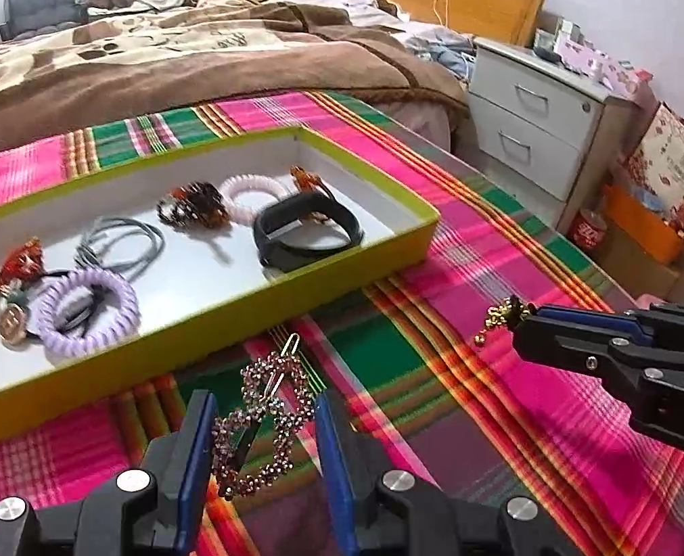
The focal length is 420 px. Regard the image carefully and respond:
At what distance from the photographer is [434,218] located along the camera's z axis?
245 mm

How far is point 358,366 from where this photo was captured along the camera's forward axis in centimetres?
19.7

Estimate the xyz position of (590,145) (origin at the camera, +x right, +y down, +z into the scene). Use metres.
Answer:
(0.624, -0.321, 0.856)

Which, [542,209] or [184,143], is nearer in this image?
[184,143]

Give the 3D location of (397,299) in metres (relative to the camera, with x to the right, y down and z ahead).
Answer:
(0.032, 0.012, 0.236)

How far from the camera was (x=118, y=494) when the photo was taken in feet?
0.207

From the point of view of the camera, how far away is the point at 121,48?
84.1 centimetres

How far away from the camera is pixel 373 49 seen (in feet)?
3.415

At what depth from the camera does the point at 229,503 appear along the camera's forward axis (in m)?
0.135

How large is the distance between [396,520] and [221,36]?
49.40 inches

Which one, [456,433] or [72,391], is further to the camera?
[456,433]

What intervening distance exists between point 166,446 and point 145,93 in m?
0.745

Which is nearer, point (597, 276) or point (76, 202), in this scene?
point (76, 202)

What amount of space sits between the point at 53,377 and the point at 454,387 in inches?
7.09

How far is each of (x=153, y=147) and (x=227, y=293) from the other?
20.7 centimetres

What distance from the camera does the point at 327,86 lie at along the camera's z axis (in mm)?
823

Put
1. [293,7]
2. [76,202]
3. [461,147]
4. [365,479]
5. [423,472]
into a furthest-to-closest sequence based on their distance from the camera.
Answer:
[293,7]
[461,147]
[76,202]
[423,472]
[365,479]

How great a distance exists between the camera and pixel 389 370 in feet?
0.652

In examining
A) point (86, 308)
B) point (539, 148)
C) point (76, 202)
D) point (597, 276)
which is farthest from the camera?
point (539, 148)

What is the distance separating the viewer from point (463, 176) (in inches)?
14.89

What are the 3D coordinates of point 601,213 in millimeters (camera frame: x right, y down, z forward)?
(806, -200, 1089)

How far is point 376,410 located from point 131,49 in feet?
3.534

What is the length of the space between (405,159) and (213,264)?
9.06 inches
